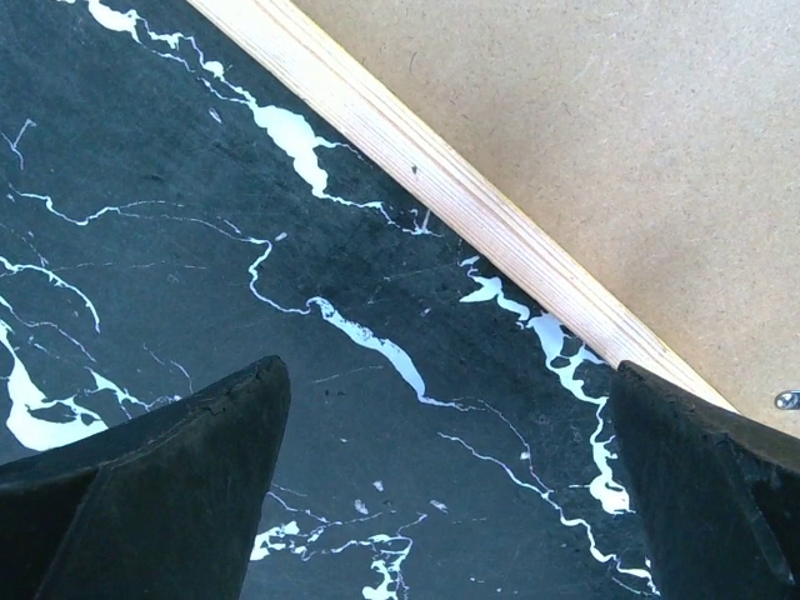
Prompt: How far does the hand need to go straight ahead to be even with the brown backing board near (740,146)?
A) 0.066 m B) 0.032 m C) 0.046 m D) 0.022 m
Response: C) 0.046 m

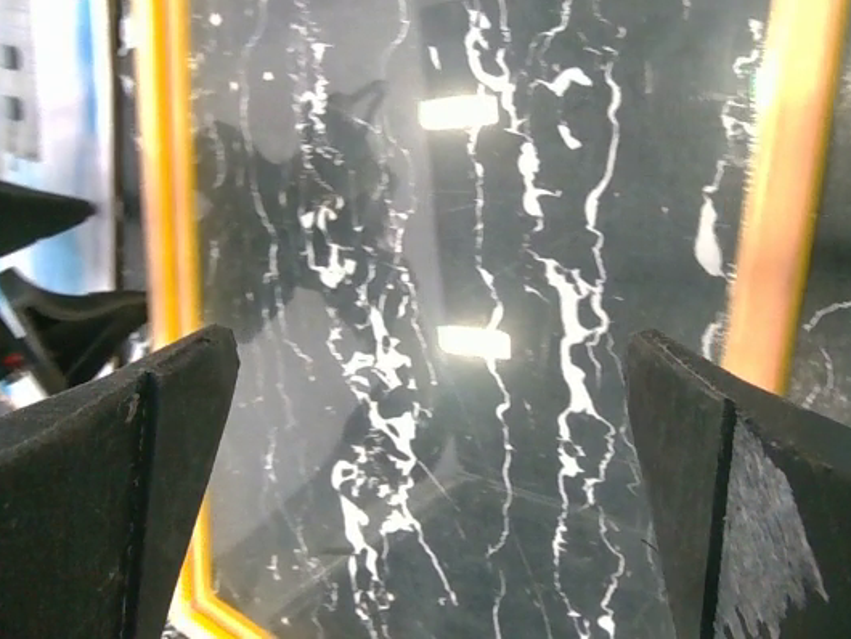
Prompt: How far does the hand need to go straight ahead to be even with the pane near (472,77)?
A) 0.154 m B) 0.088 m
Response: A) 0.154 m

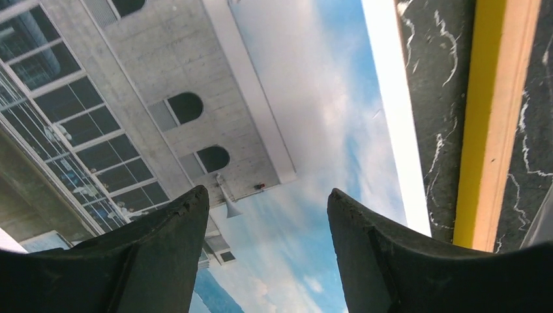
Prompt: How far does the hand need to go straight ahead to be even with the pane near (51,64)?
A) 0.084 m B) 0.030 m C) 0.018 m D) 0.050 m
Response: D) 0.050 m

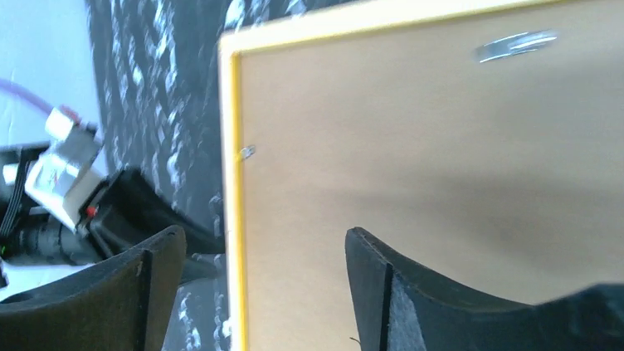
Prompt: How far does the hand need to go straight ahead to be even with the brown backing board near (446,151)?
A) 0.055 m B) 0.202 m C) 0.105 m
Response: A) 0.055 m

